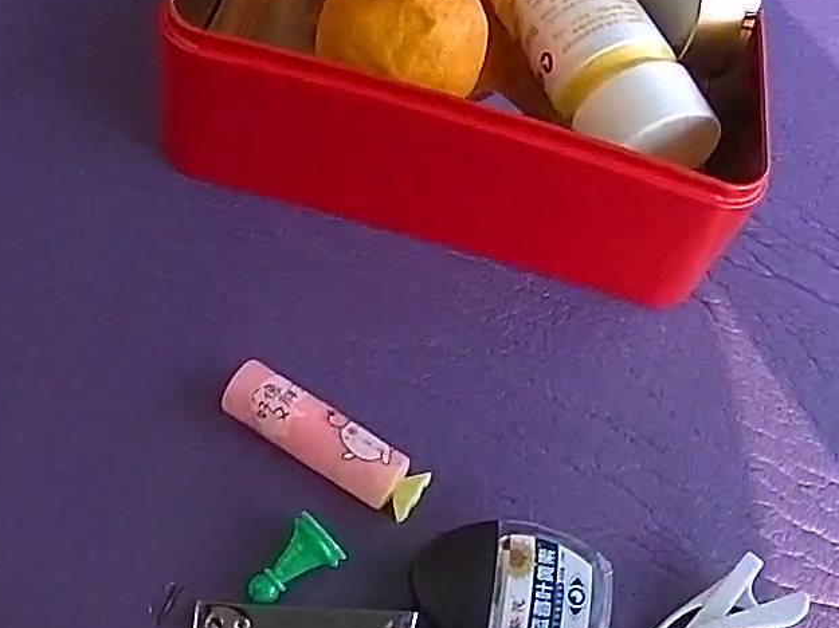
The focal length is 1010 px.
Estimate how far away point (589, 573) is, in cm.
25.7
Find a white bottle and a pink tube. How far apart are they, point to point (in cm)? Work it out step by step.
White bottle: pixel (610, 75), depth ~ 29.3 cm
Pink tube: pixel (259, 396), depth ~ 27.0 cm
Difference in the image plane ~ 15.0 cm
Depth difference = 29.3 - 27.0 = 2.3 cm
Distance = sqrt(difference in the image plane**2 + depth difference**2) = sqrt(15.0**2 + 2.3**2) = 15.2 cm
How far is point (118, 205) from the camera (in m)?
0.310
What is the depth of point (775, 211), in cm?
33.9
